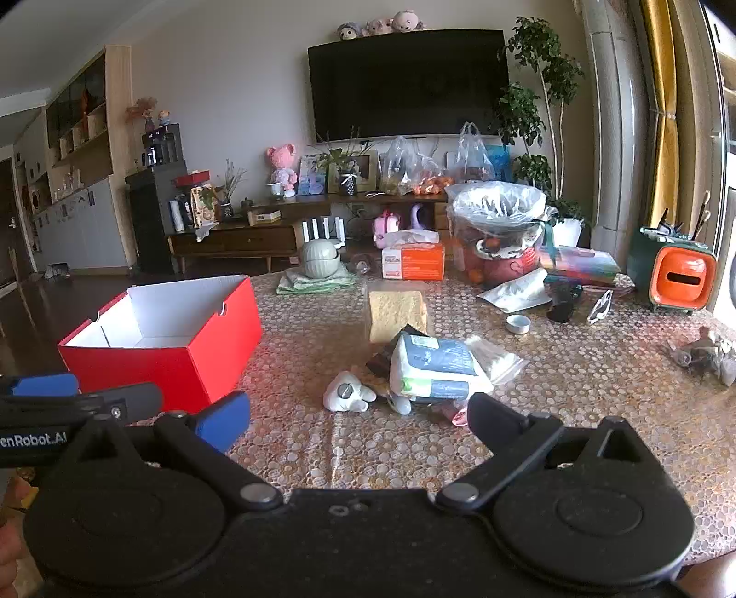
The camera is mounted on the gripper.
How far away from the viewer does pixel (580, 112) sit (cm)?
Approx. 131.1 cm
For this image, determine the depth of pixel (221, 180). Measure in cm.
Approx. 236.7 cm
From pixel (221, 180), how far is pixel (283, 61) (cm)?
Approx. 103.2 cm
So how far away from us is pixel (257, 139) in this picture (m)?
Approx. 2.123 m
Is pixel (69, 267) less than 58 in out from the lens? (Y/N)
N
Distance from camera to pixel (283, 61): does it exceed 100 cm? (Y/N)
Y
